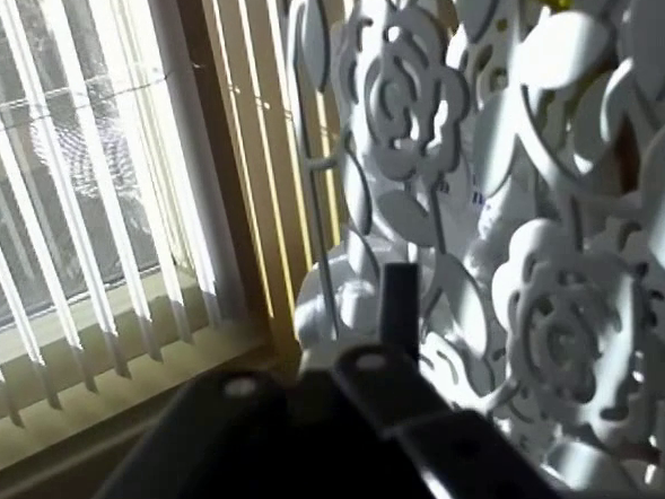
Quick one: point (228, 32) nearer the lens than point (290, 346)? Reply YES or NO.
Answer: YES
Work out which of point (22, 97) and point (436, 462) is closer to the camera.
Answer: Point (436, 462)
Is it point (19, 434) or point (207, 52) that's closer to the camera?
Answer: Point (207, 52)
Please report the distance between the lens and point (199, 64).
Answer: 44.9 centimetres
How far is point (436, 462) located from point (207, 52)?
Answer: 37.2 centimetres
How far is point (228, 32) away from point (199, 64)?
Answer: 6.3 centimetres
